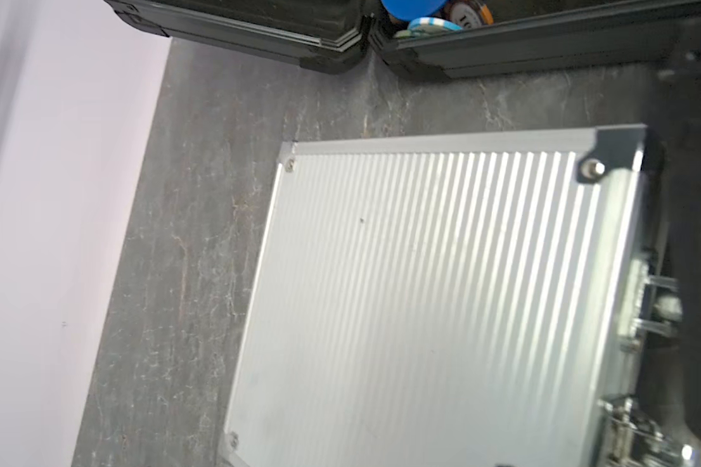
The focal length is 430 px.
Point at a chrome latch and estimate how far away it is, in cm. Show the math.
Position in the image: (636, 448)
Endpoints: (597, 439), (688, 444)
Size in the image = sqrt((688 - 597)^2 + (444 - 439)^2) = 91 px
Actual size: about 3.1 cm
Distance from the camera = focal length * actual size / size in the image = 430 * 3.1 / 91 = 14.6 cm
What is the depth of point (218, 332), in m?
0.421
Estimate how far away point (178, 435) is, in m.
0.431
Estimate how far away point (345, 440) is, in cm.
24.8
